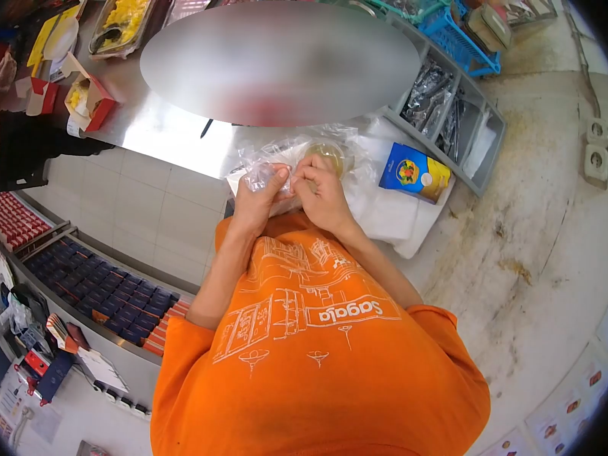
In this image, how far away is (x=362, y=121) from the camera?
1.704 feet

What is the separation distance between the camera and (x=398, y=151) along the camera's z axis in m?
0.482

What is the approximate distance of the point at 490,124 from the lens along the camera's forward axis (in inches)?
19.04

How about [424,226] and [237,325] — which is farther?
[424,226]

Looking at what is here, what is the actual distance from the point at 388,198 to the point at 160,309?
1.385m

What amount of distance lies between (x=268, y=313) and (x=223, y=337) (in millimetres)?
60

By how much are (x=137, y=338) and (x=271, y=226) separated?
1113 mm

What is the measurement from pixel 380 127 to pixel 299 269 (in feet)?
1.298

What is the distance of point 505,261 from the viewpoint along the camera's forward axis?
0.426m

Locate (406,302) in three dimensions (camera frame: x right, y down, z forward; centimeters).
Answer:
(17.3, 12.5, 35.0)

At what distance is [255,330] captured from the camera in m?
0.220

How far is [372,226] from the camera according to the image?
0.573m

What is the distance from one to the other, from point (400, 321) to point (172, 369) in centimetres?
29.0

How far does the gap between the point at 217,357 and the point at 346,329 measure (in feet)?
0.446

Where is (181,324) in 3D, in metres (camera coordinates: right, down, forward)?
(-0.185, 0.149, 0.298)

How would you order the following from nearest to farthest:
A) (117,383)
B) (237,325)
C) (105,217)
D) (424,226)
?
(237,325)
(424,226)
(117,383)
(105,217)

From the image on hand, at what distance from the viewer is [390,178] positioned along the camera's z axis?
507mm

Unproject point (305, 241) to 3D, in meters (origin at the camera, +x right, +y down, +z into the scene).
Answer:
(0.002, 0.022, 0.368)

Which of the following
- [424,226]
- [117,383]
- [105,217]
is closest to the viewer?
[424,226]

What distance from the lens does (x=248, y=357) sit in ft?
0.628

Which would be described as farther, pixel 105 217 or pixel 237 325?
pixel 105 217

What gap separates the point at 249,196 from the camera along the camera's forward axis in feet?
1.096
